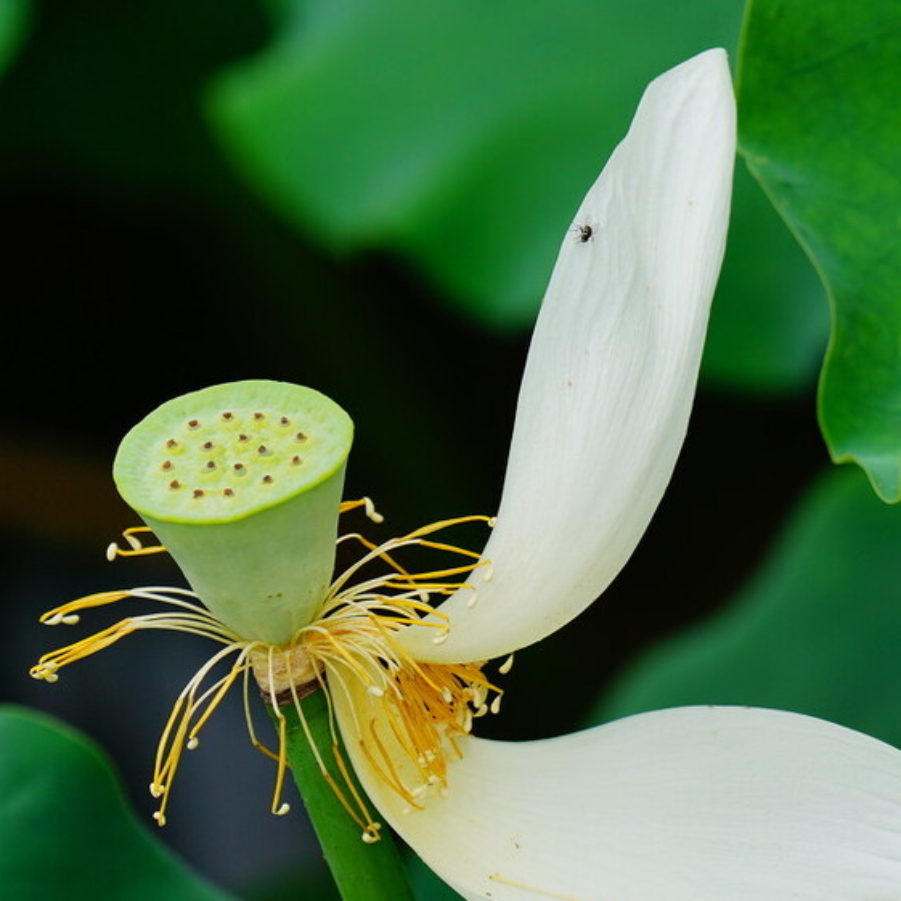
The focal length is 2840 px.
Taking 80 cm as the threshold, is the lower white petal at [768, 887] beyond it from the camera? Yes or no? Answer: No.
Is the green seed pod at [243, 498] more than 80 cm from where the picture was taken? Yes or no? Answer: No.
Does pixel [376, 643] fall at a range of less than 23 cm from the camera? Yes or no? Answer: No.
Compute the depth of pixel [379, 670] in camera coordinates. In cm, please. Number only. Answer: 40.3
